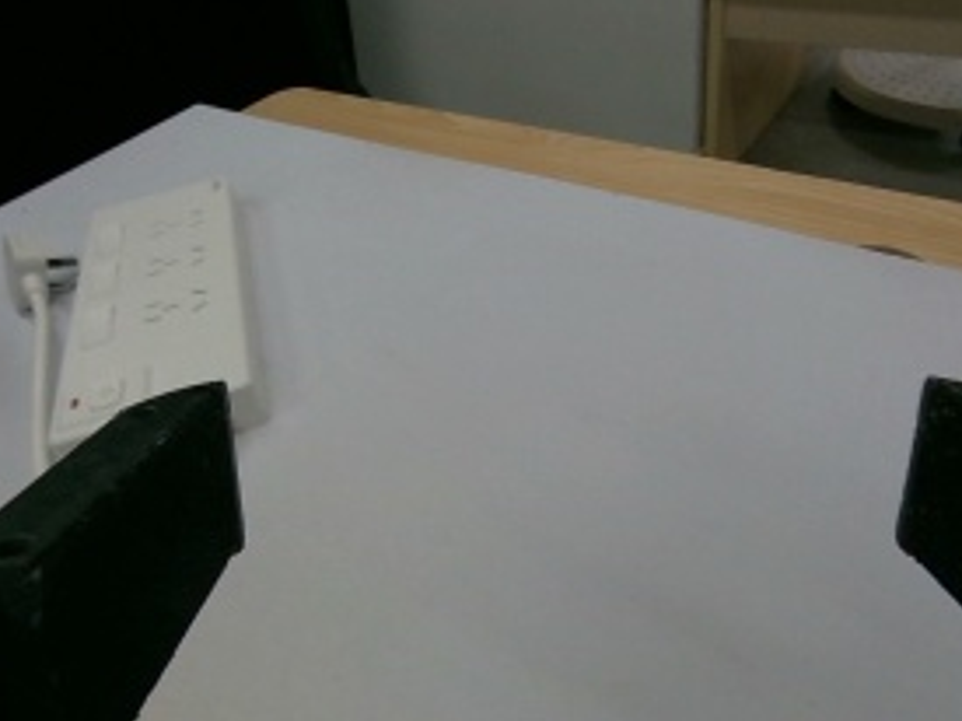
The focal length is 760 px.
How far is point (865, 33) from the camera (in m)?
1.245
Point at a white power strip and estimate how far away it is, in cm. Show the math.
Position in the image: (162, 334)
Edges: (70, 327), (247, 301)
Size in the image = sqrt((247 - 70)**2 + (327 - 301)**2) = 179 px
Real size ~ 8.9 cm
Distance = focal length * real size / size in the image = 760 * 8.9 / 179 = 37.8 cm
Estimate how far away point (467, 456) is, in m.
0.306
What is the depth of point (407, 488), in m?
0.298
